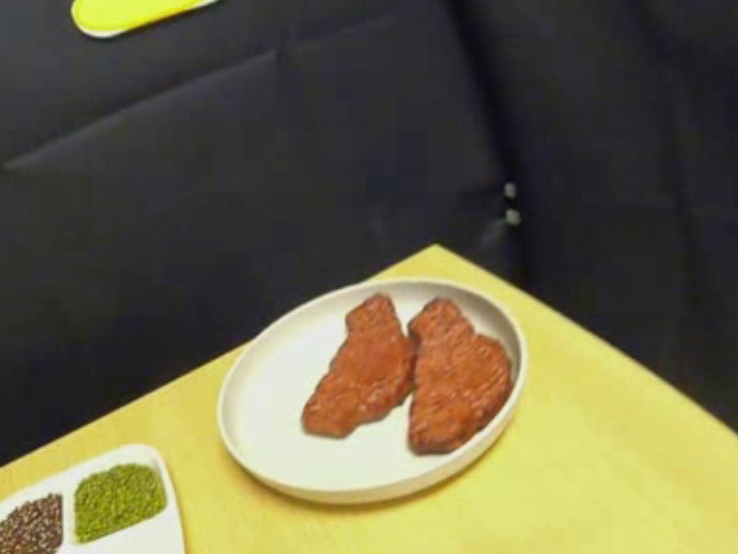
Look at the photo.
Query: So which is further, the surface at (x=227, y=294) or the surface at (x=484, y=380)?
(A) the surface at (x=484, y=380) (B) the surface at (x=227, y=294)
Result: (B)
Query: Let me check the distance from the surface at (x=574, y=424) to the surface at (x=512, y=472).
(A) 0.009 meters (B) 0.050 meters (C) 0.016 meters (D) 0.028 meters
Result: (B)
Query: From where this photo was taken, how far away is the surface at (x=512, y=472)?
(A) 0.033 meters (B) 0.147 meters (C) 0.313 meters (D) 0.070 meters
Result: (C)
Query: How far away from the viewer does the surface at (x=574, y=424) sit?
(A) 2.131 meters (B) 0.615 meters (C) 0.331 meters (D) 1.145 meters
Result: (C)
Query: When you look at this photo, can you tell me which of the two, the surface at (x=204, y=470) or the surface at (x=66, y=160), is positioned farther away from the camera that took it?
(A) the surface at (x=66, y=160) (B) the surface at (x=204, y=470)
Result: (A)
